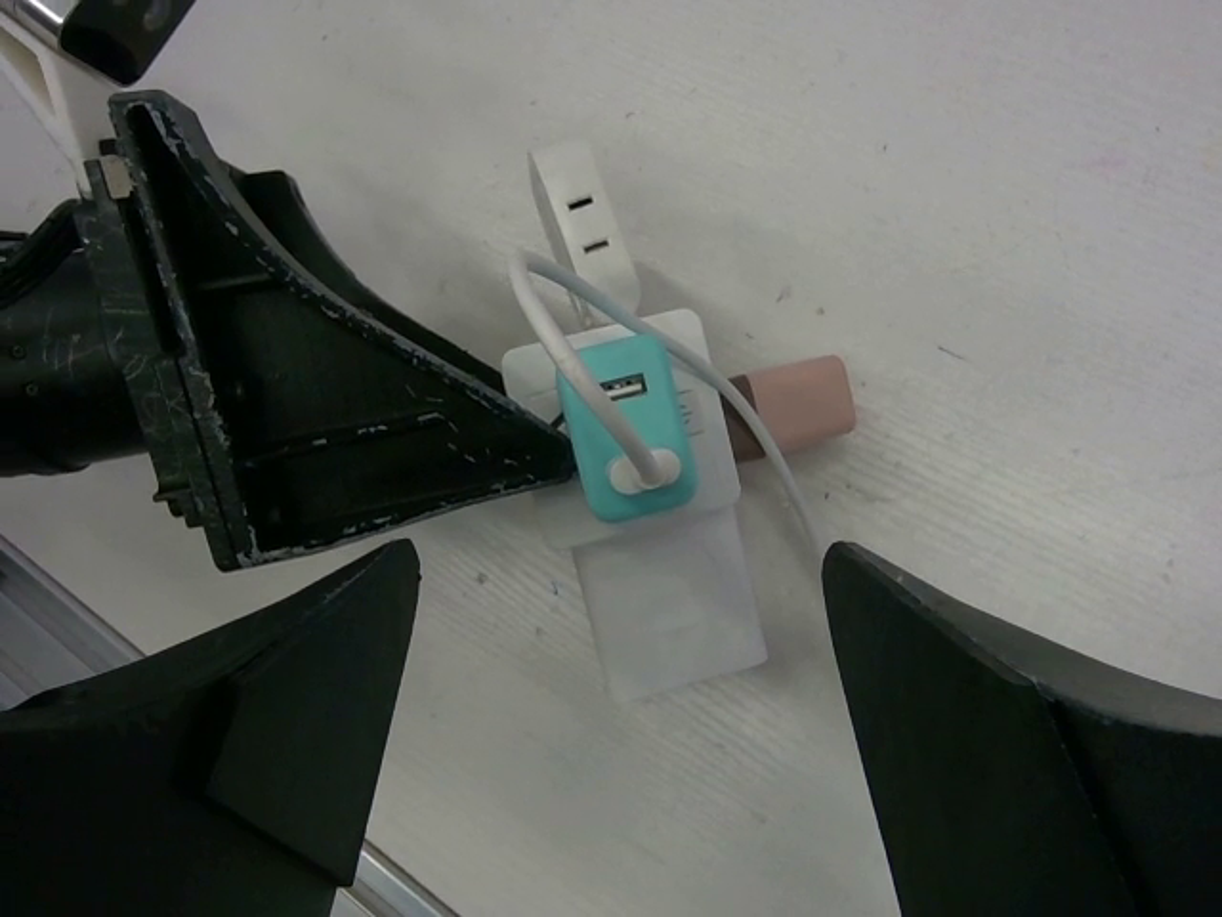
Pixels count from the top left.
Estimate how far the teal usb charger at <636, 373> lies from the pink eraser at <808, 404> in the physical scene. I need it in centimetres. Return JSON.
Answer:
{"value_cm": 8.6}
